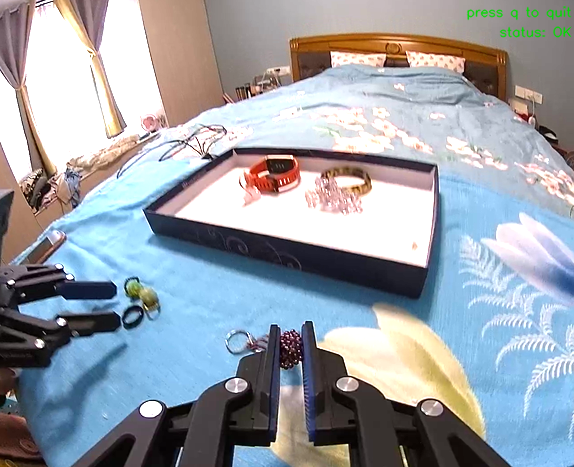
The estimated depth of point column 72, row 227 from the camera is 37 centimeters.
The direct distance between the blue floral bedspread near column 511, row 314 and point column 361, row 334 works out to 12 centimeters.
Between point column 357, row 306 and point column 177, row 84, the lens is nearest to point column 357, row 306.
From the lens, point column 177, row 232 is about 28 centimeters away.
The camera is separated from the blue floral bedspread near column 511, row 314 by 15 centimeters.
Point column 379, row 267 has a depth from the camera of 18 centimeters.
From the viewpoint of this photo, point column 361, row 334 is 17 centimeters away.
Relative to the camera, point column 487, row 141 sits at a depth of 71 centimeters.
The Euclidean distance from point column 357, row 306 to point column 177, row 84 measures 281 centimeters.
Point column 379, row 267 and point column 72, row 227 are 48 centimeters apart.
